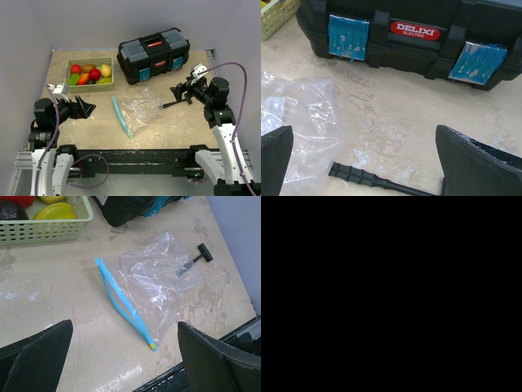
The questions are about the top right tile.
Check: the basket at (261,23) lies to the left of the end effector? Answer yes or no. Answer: Yes.
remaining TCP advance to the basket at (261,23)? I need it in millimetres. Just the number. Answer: 338
